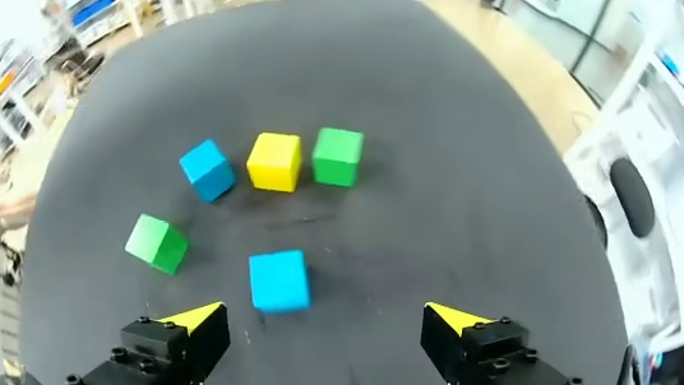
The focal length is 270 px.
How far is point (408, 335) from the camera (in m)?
0.16
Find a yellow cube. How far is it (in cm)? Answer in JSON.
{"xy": [273, 163], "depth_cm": 17.6}
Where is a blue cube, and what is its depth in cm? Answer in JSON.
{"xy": [280, 288], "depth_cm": 14.0}
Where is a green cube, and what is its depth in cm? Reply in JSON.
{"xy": [336, 154], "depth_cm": 18.1}
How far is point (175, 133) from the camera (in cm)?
22.9
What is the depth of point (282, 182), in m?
0.19
